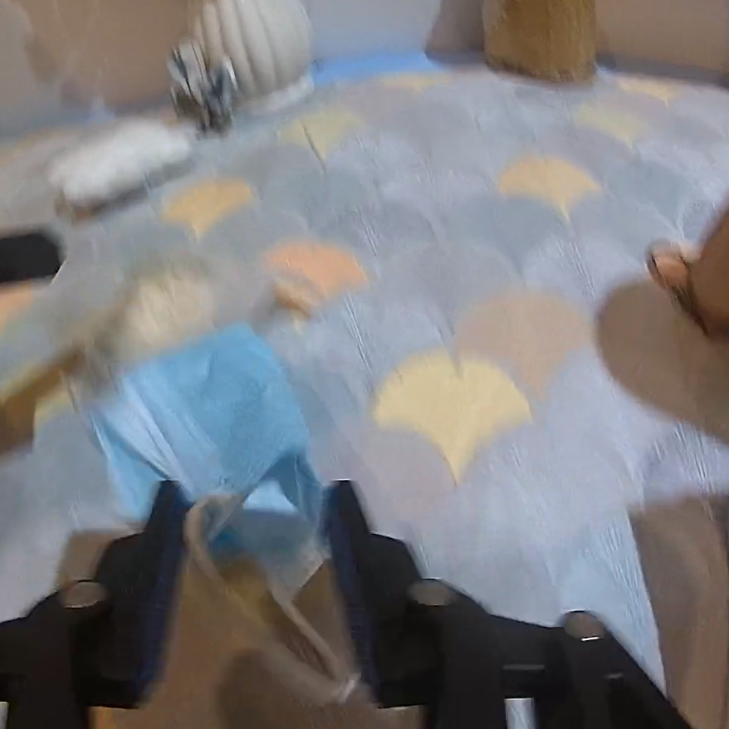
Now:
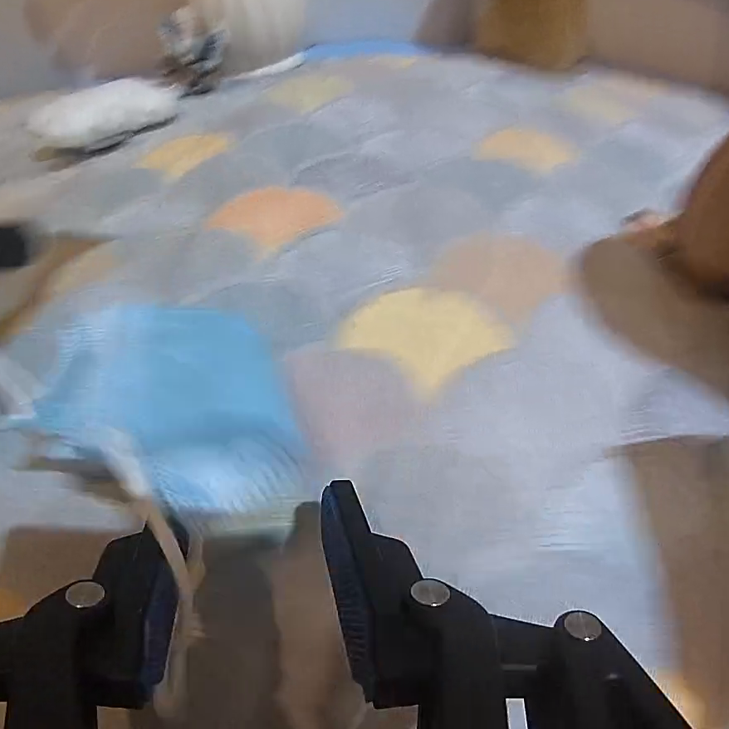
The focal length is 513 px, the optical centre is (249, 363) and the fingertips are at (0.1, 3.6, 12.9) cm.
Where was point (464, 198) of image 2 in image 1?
[487, 248]
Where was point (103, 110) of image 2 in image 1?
[118, 162]
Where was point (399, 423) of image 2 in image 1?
[431, 496]
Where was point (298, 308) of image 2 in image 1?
[333, 383]
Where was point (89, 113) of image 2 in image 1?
[105, 167]
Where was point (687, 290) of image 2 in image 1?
[707, 331]
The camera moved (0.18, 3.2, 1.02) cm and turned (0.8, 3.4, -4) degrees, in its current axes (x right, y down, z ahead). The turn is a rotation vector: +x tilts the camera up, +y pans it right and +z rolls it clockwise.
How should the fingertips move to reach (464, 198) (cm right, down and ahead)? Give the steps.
Match in image 1: (487, 248)
Lens distortion: too large to triangulate
Estimated depth ≈ 21.0 cm
Right of the camera ≈ 9.8 cm
Down from the camera ≈ -7.5 cm
Offset = (right, down, depth) - fingertips = (9.8, -7.5, 21.0) - (0.1, 3.6, 12.9) = (9.7, -11.1, 8.1) cm
Between the fingers? no
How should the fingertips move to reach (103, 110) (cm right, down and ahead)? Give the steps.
Match in image 1: (118, 162)
Lens distortion: too large to triangulate
Estimated depth ≈ 28.5 cm
Right of the camera ≈ -9.2 cm
Down from the camera ≈ -16.0 cm
Offset = (right, down, depth) - fingertips = (-9.2, -16.0, 28.5) - (0.1, 3.6, 12.9) = (-9.3, -19.6, 15.6) cm
Between the fingers? no
